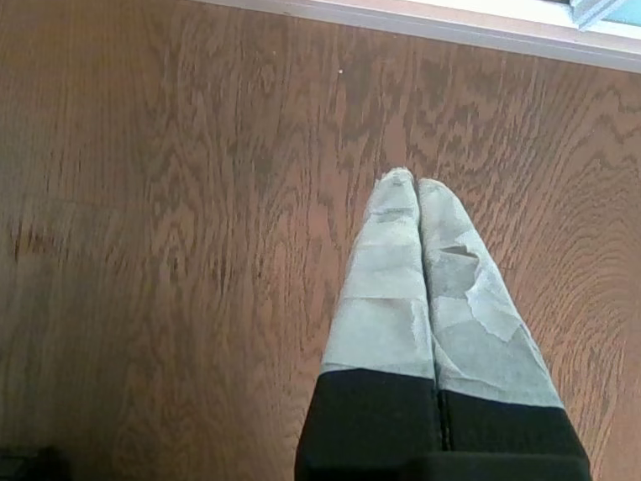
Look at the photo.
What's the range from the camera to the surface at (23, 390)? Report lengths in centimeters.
Maybe 61.5 centimeters.

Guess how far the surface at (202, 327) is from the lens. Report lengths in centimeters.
It's about 59.4 centimeters away.

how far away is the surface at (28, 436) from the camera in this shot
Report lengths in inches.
Roughly 24.4 inches from the viewpoint.

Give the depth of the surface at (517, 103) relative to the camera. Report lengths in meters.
Depth: 0.546 meters.

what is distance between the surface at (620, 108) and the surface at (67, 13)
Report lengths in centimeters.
The distance is about 58.8 centimeters.

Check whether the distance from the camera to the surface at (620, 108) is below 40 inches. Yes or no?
Yes

